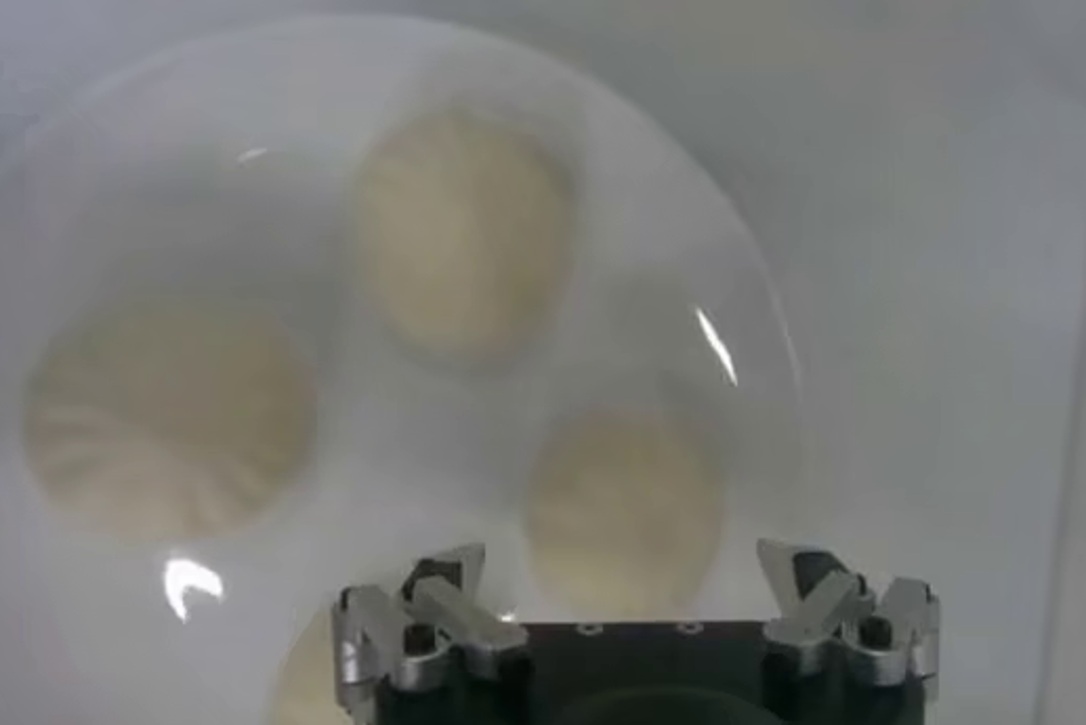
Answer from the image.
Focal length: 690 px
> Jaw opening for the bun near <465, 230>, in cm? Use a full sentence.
The real-world width of the bun near <465, 230> is close to 7.9 cm.
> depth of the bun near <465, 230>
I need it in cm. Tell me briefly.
The depth of the bun near <465, 230> is 25.9 cm.
